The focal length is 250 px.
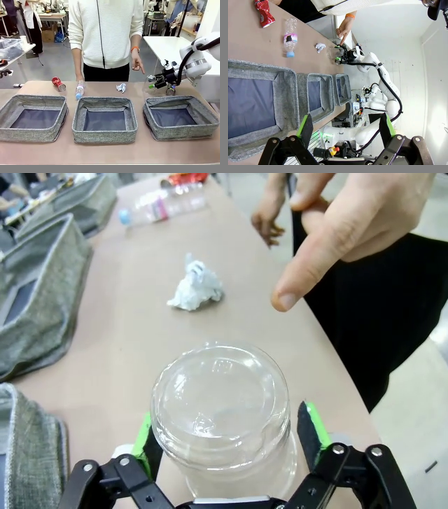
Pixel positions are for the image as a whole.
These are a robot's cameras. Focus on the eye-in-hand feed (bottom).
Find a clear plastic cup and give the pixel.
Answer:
(220, 410)

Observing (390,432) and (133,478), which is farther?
(390,432)

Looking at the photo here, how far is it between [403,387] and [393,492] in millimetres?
1219

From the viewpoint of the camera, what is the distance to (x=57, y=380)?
0.828 ft

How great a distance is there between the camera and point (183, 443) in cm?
9.6

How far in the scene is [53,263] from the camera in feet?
0.91

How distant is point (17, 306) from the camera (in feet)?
1.20

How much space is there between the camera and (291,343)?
0.24 m

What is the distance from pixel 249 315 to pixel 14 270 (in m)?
0.51

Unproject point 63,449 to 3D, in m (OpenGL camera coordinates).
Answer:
(-0.151, -0.098, -0.195)

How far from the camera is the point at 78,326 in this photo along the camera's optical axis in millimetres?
302

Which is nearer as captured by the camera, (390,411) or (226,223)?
(226,223)

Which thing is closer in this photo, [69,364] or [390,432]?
[69,364]

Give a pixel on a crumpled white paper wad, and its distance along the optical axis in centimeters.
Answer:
[196,288], 26.1 centimeters

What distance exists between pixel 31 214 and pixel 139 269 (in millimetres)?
2148

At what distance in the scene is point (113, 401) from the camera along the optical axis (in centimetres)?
22.7

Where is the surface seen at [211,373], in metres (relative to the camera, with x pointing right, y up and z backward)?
(-0.005, -0.012, -0.112)

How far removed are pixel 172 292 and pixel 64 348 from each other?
15.4 cm

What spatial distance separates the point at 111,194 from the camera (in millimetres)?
562
